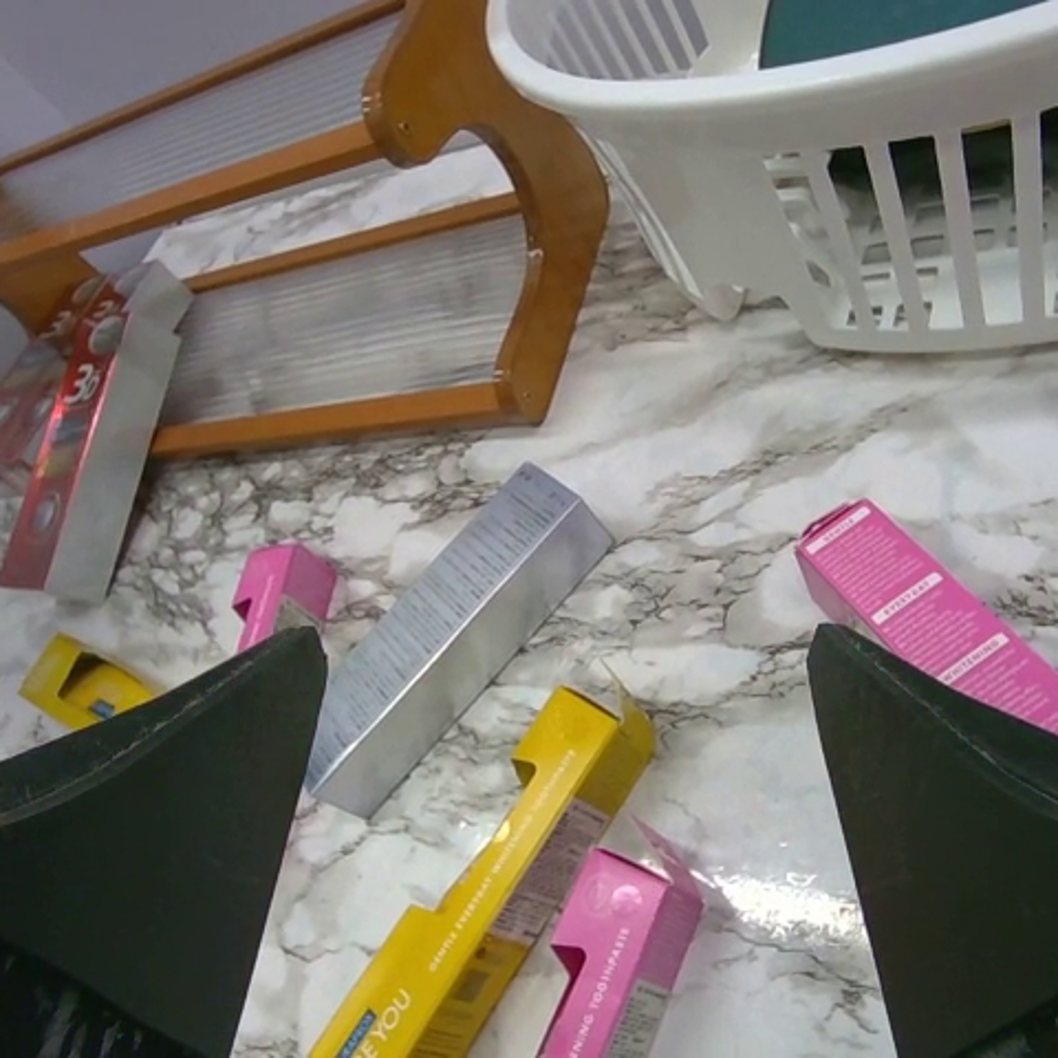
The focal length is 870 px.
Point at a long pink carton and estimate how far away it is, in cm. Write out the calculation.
Position in the image: (622, 937)
Endpoints: (556, 927), (677, 974)
Apparent span = √((677 - 556)² + (974 - 927)²) = 130 px
Actual span ≈ 4.4 cm
Depth = focal length × actual span / apparent span = 870 × 4.4 / 130 = 29.4 cm
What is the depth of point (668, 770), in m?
0.334
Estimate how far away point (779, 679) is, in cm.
33.5
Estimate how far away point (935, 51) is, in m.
0.236
